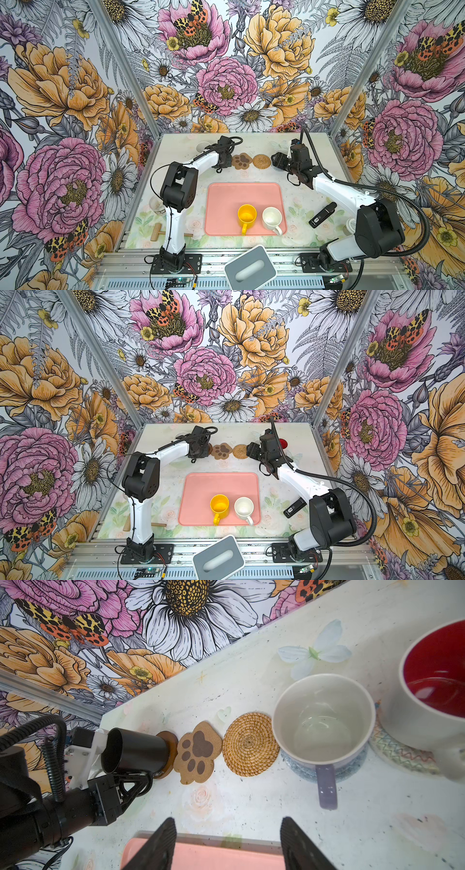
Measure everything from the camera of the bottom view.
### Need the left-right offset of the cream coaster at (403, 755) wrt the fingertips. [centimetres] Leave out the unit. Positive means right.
19.6

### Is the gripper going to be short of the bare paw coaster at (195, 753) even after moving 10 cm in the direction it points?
Yes

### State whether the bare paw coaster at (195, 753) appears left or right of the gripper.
left

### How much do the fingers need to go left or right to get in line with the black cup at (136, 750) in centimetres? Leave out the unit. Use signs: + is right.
-16.8

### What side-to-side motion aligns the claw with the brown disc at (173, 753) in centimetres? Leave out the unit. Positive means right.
-11.8

